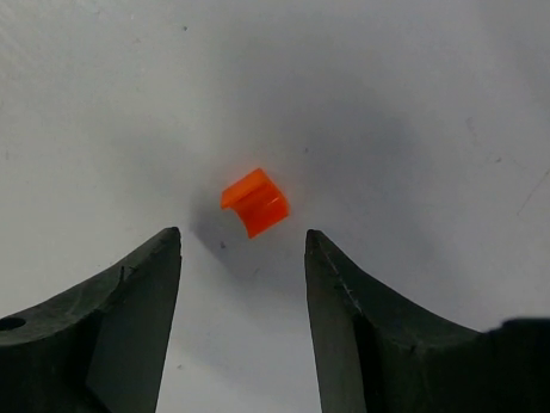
Q1. How wide should I open the fingers to get around the small orange lego at 254,203?
A1. About 1.6 centimeters

